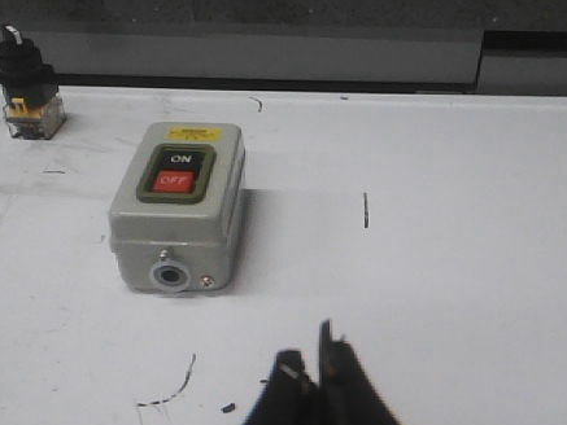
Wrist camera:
Query: Which side of the grey switch box located at (177, 204) is the black selector switch located at (26, 86) on in the image, left or right?
Result: Left
Query: Measured from the black selector switch located at (26, 86), is the grey switch box located at (177, 204) up or down in the camera frame?
Result: Down
